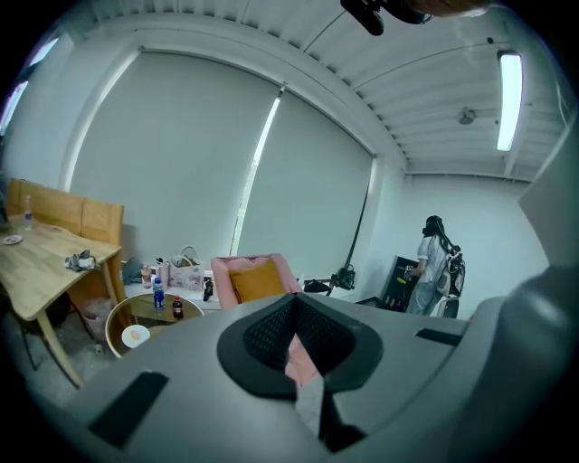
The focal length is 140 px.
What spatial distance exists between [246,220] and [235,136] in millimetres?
766

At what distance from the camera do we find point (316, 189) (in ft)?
5.055

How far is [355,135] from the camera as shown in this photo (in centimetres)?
169.2

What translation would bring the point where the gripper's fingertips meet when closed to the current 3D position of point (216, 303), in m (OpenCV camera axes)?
(-0.608, 0.545, 0.822)

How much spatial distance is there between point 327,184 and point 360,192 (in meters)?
0.786

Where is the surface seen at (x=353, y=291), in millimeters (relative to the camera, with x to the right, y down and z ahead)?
(1014, 1039, 2021)

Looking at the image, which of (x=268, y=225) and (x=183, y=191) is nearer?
(x=183, y=191)

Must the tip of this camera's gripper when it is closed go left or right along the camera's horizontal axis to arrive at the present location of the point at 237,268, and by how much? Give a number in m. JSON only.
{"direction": "left", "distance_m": 0.340}

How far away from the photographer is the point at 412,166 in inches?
89.02

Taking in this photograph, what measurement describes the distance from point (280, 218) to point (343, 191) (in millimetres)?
1019

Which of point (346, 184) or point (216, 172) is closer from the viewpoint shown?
point (216, 172)

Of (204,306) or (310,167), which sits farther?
(310,167)

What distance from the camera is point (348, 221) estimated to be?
6.530ft

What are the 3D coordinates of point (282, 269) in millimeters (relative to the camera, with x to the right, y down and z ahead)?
(-71, 317, 1046)

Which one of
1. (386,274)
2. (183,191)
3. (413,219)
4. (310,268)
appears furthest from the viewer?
(386,274)

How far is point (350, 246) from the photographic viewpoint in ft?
7.107

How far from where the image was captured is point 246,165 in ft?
3.726

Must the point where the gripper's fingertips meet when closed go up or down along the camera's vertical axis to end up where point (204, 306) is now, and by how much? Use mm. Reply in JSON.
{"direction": "down", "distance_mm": 538}

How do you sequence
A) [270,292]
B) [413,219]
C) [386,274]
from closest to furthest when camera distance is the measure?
[270,292] < [413,219] < [386,274]

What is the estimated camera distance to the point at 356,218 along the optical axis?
6.879 feet

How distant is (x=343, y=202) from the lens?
6.044 feet

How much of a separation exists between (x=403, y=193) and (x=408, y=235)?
3.069 feet

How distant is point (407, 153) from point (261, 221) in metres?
3.084

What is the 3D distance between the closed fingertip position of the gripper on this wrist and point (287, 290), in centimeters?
96.8

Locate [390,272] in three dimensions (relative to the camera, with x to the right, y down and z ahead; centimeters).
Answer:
(165.3, 73.7, 193.9)

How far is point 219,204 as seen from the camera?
3.614 ft

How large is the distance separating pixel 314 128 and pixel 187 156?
4.404 ft
